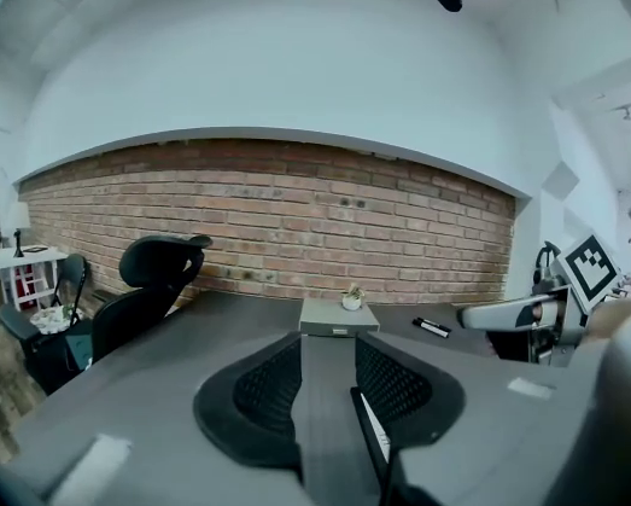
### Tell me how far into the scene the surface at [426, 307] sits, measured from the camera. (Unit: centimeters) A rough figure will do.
Roughly 76cm.

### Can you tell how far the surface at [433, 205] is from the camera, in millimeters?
I'd say 747mm.

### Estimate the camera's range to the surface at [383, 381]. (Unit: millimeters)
Looks like 68mm.

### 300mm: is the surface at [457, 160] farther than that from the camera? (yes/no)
yes

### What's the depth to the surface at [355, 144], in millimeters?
About 624mm from the camera.

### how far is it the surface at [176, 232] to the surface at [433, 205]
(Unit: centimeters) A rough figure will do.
Just about 120cm.

